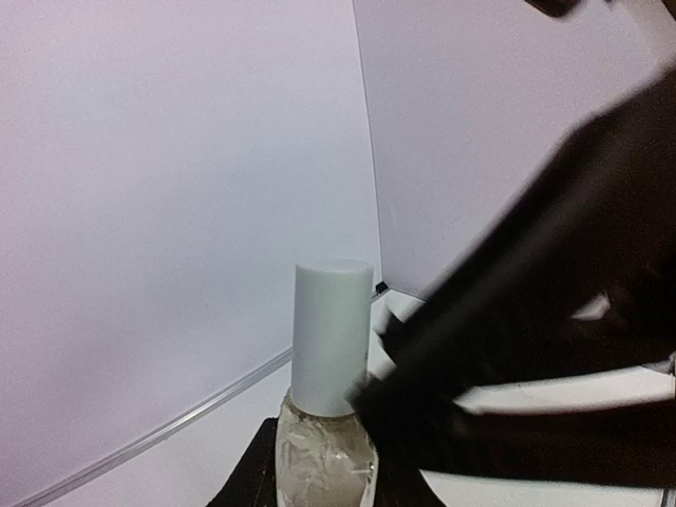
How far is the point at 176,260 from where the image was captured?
54.4 centimetres

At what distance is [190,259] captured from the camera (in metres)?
0.562

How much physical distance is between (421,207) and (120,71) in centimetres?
65.4

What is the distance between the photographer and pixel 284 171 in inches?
26.16

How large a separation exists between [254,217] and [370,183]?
33.2 cm

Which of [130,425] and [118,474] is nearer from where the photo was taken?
[118,474]

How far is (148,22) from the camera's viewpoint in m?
0.422

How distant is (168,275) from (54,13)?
44.3cm

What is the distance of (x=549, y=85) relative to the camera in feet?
1.630

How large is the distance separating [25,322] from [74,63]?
0.371 m

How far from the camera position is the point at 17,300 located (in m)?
0.369

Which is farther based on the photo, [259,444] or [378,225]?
[378,225]

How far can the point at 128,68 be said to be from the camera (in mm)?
424

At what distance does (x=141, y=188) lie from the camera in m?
0.481

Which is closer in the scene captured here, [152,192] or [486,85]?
[152,192]

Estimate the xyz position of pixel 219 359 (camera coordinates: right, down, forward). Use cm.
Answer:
(-20.6, 21.2, 63.4)

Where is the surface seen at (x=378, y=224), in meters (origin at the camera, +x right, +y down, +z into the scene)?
(0.126, -0.057, 0.903)
